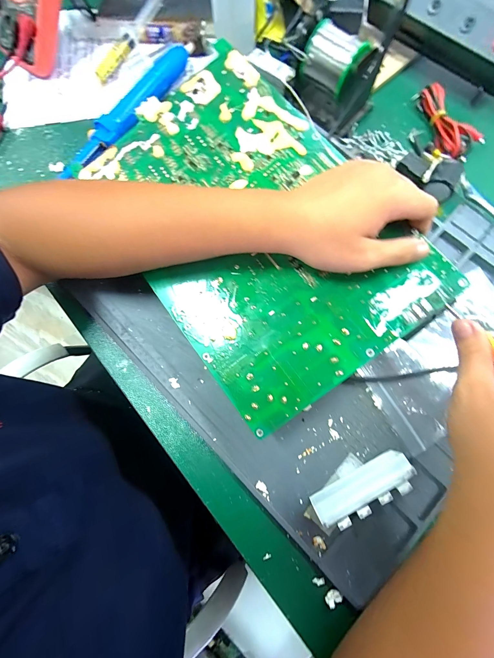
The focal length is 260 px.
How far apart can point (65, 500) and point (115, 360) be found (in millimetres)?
126

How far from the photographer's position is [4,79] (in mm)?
353

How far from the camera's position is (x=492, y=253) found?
0.29 meters

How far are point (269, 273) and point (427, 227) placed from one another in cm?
13.5

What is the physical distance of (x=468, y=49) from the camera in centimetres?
30.1

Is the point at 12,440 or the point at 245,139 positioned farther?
the point at 245,139

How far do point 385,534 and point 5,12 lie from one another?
0.73 m

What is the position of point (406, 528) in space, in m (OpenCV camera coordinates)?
(0.143, 0.179, 0.232)

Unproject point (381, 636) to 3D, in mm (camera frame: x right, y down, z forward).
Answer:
(96, 220, 185)

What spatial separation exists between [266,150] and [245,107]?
0.05 metres

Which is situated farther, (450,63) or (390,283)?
(450,63)

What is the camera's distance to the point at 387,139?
331 mm

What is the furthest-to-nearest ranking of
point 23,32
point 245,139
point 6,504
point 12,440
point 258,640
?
point 258,640 → point 23,32 → point 245,139 → point 12,440 → point 6,504

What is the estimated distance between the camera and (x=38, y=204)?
0.21 metres

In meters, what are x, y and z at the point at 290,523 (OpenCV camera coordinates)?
(0.040, 0.179, 0.237)

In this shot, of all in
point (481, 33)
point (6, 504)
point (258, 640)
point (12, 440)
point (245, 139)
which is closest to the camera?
point (6, 504)

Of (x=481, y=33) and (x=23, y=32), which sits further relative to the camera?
(x=23, y=32)

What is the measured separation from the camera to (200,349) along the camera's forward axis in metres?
0.24

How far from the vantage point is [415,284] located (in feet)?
0.71

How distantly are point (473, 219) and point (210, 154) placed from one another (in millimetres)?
303

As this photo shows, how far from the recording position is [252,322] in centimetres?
23.6

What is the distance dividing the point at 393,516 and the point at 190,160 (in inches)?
15.46

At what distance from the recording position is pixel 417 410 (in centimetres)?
25.6
